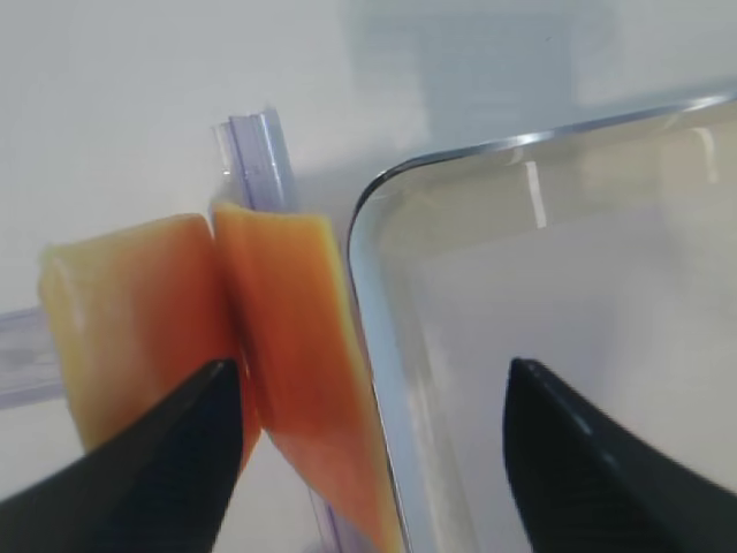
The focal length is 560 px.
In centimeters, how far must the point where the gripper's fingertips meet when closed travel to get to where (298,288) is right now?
2.7

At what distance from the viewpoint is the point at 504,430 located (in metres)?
0.119

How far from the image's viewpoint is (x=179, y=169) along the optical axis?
196 mm

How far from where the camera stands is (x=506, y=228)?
0.199m

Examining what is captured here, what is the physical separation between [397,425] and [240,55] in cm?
14.3

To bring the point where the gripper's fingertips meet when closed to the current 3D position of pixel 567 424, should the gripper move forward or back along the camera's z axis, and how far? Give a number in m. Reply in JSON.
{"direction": "back", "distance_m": 0.032}

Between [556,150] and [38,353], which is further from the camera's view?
[38,353]

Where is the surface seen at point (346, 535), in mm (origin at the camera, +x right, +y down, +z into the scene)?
(-9, 113, 227)

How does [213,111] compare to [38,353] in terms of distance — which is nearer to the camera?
[213,111]

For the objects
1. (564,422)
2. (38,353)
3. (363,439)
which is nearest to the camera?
(564,422)

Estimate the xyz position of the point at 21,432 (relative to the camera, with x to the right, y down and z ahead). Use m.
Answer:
(-0.135, 0.071, 0.221)

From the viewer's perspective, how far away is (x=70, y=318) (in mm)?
107

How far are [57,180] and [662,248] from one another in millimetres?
212

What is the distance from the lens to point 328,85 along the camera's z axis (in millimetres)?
188

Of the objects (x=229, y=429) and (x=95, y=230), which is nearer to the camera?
(x=229, y=429)

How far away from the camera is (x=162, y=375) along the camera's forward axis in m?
0.132

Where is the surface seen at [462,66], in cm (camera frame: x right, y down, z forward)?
(3.0, -6.1, 18.6)

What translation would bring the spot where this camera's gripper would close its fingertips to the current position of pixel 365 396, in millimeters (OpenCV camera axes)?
(-2, 4, 5)

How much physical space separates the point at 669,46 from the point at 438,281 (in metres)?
0.106

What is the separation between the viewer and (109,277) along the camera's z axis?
11.8 cm

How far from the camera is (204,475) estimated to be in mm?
97

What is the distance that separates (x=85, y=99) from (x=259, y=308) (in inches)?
3.94

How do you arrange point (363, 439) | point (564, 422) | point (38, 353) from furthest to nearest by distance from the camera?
point (38, 353) → point (363, 439) → point (564, 422)

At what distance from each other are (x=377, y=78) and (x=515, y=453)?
0.126m

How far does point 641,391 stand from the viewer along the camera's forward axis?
0.688ft

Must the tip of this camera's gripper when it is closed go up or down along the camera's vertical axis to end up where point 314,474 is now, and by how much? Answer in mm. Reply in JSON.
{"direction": "down", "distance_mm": 34}
